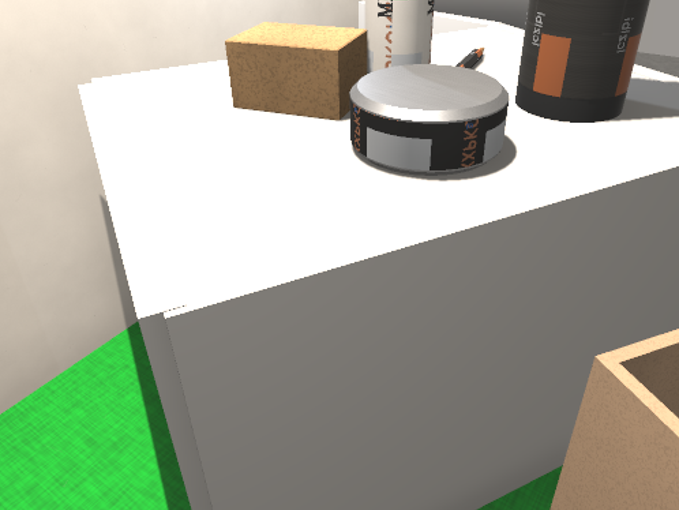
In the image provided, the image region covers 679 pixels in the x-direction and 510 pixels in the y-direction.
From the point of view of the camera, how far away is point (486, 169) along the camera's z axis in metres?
0.295

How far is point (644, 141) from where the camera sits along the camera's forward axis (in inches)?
12.58

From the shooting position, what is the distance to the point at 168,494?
411 millimetres

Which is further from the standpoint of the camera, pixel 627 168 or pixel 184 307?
pixel 627 168

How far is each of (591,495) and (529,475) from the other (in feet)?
0.343

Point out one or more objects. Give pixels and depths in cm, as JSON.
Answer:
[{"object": "can", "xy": [428, 119], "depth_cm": 27.0}, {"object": "box", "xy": [296, 68], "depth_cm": 34.6}]

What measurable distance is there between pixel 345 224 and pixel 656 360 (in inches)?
6.67

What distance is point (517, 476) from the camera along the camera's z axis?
0.396m

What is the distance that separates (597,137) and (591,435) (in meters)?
0.165

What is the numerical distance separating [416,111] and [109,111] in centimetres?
21.9

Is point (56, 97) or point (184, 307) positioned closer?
point (184, 307)

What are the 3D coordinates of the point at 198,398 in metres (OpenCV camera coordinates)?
(-0.056, 0.057, 0.232)

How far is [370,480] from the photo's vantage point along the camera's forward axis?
318mm

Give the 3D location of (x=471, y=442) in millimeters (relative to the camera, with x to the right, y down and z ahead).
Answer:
(79, 112, 345)

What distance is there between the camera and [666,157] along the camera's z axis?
0.301 meters

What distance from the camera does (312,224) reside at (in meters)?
0.255

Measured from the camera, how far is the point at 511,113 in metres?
0.359
